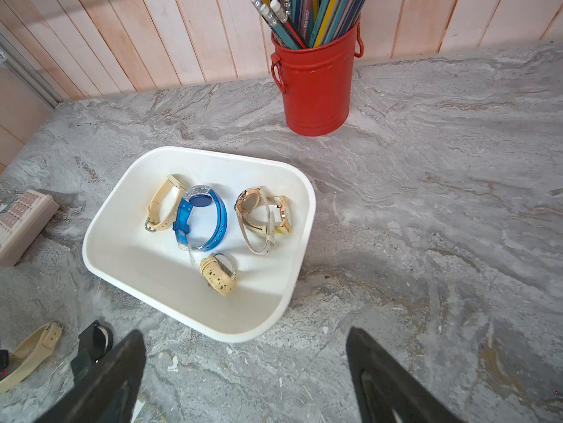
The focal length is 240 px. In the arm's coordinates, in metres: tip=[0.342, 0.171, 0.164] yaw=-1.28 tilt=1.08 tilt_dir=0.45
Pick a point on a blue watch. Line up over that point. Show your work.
Blue watch: pixel (202, 220)
Spot straight below the gripper: (297, 364)
Gap right in the picture ≈ -0.111 m
Gap up in the picture ≈ 0.156 m
Picture right, in the arm's axes = (cos(yaw), sin(yaw)) = (cos(-1.28), sin(-1.28)) = (0.287, -0.958)
Picture up, in the arm's axes = (-sin(yaw), cos(yaw)) = (0.958, 0.287)
Move = gap right × picture right + gap up × picture up = -0.111 × (0.287, -0.958) + 0.156 × (0.958, 0.287) = (0.118, 0.151) m
New position = tip + move = (0.342, 0.171) + (0.118, 0.151) = (0.460, 0.322) m
Distance to move = √(0.118² + 0.151²) = 0.192 m
Already lined up (within 0.02 m)? 0.192 ≥ 0.02, so no
